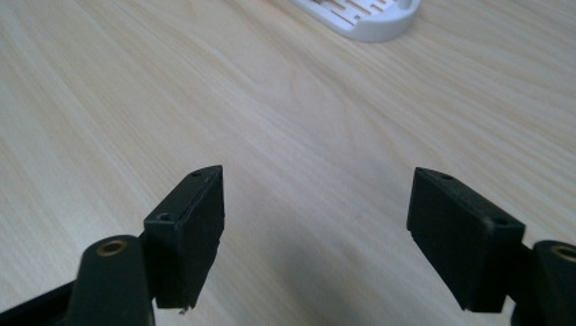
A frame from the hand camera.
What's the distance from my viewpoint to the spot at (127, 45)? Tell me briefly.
The camera is 19.0 cm from the spot at (127, 45).
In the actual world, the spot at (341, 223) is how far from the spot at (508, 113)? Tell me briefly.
~12.4 cm
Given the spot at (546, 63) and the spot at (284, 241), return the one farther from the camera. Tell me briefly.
The more distant is the spot at (546, 63).
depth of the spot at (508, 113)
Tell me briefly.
17.3 cm, roughly.
